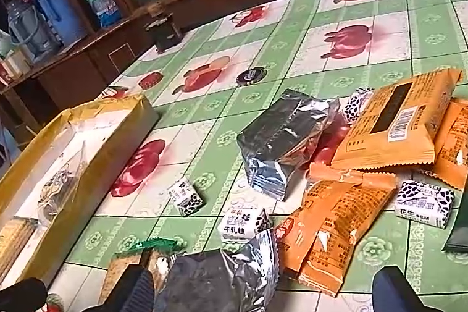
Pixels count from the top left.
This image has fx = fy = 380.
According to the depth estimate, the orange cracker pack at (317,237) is 21 cm from the camera.
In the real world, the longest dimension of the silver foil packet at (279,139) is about 9 cm.
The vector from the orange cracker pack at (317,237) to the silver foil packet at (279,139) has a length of 10 cm.
